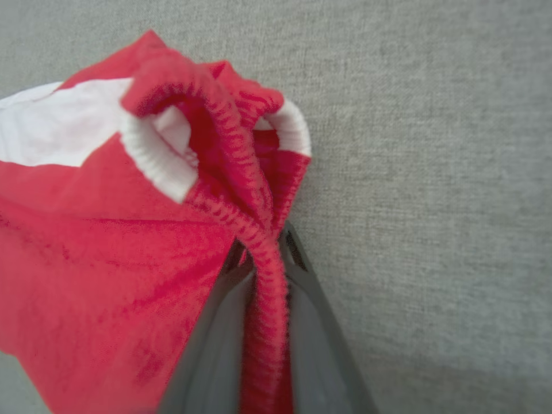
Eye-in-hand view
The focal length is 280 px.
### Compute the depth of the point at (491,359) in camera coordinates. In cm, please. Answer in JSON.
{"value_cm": 8.2}

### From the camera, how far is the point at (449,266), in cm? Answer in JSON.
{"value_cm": 8.7}

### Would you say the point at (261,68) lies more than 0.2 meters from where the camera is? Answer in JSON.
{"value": false}

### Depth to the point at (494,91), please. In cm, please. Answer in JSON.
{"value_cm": 9.0}

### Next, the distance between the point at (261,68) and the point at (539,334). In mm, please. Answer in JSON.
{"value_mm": 127}

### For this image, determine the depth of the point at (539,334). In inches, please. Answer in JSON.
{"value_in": 3.1}

